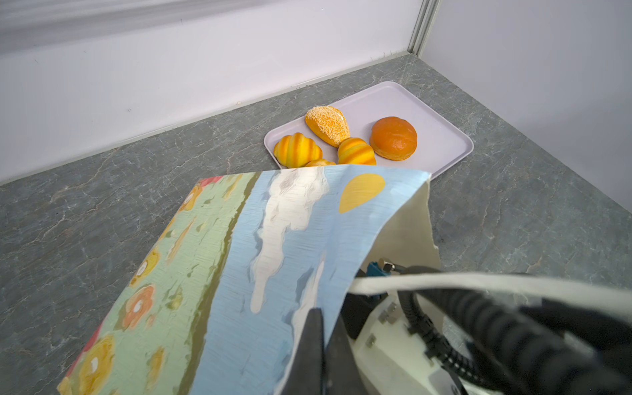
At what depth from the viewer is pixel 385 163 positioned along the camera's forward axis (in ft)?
1.480

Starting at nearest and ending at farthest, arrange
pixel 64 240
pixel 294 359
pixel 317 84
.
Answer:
pixel 294 359 → pixel 64 240 → pixel 317 84

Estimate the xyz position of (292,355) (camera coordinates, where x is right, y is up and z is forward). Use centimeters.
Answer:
(-1.1, -6.7, 10.5)

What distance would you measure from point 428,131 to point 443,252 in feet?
0.866

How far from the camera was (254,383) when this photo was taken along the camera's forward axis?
0.110m

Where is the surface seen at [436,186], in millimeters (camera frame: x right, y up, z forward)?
(232, 21, 430)

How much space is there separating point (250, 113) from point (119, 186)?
0.287m

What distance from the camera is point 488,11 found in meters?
0.516

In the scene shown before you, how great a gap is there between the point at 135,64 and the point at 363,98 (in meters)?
0.472

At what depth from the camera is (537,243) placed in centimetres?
37.5

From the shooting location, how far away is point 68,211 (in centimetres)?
38.9

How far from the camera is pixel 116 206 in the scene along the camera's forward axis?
15.56 inches

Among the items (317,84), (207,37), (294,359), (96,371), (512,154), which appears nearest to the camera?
(294,359)

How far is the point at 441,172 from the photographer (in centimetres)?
43.4

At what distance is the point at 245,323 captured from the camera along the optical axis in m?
0.132

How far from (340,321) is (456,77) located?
0.746 m

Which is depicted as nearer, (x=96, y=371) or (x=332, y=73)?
(x=96, y=371)

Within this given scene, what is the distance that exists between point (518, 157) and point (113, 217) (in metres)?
0.787

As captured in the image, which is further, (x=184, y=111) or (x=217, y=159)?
(x=184, y=111)

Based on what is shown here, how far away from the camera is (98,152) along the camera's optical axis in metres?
0.454

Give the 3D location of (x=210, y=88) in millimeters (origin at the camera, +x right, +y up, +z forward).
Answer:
(-236, 229, 506)

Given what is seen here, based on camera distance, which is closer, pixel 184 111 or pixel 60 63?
pixel 60 63

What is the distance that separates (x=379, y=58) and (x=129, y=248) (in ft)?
2.462
